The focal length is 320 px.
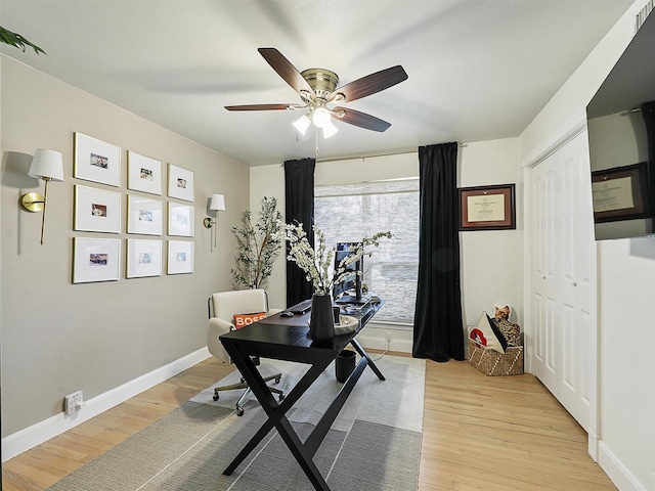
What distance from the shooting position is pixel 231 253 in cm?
423

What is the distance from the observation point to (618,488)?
1.71 m

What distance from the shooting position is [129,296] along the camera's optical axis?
2801 mm

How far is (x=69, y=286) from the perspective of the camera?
2338 mm

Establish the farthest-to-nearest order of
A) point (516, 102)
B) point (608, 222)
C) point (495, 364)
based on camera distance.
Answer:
point (495, 364)
point (516, 102)
point (608, 222)

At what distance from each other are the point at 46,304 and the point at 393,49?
9.40 feet

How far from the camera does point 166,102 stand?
262 centimetres

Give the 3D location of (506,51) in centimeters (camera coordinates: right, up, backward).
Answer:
(111, 120, -196)

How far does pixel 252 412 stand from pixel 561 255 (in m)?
2.78

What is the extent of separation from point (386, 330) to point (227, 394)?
203 centimetres

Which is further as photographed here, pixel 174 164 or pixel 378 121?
pixel 174 164

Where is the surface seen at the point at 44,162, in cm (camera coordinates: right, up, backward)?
(-182, 54, -203)

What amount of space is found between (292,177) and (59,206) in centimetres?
257

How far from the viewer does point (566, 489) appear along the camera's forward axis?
67.3 inches

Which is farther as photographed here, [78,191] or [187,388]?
[187,388]

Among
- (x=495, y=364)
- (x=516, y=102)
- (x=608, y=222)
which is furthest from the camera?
(x=495, y=364)

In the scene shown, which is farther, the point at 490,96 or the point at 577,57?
the point at 490,96

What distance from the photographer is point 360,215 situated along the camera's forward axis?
4141mm

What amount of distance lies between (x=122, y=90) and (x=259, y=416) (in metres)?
2.71

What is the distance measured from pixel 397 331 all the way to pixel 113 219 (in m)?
3.24

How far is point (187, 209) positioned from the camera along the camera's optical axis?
348cm

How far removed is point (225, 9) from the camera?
5.30 feet

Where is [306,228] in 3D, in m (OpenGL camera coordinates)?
(-0.28, 0.23, -4.23)
